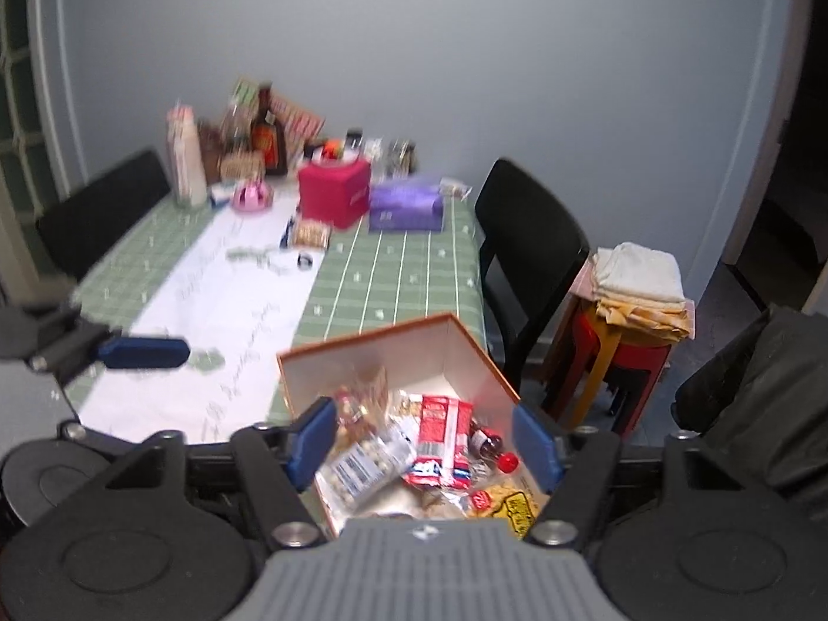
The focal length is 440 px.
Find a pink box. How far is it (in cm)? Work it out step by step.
Pixel: (333, 193)
Endpoints: (300, 197), (368, 192)
Size in pixels = sqrt((368 - 300)**2 + (197 - 192)**2) = 68 px
Physical size ~ 14.3 cm
Depth = focal length * physical size / size in pixels = 440 * 14.3 / 68 = 92.5 cm
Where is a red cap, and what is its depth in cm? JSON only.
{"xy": [506, 464], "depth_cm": 43.4}
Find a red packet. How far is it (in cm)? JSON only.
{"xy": [441, 464], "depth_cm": 43.2}
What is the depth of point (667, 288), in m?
0.953
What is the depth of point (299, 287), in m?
0.740
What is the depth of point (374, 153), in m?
0.996
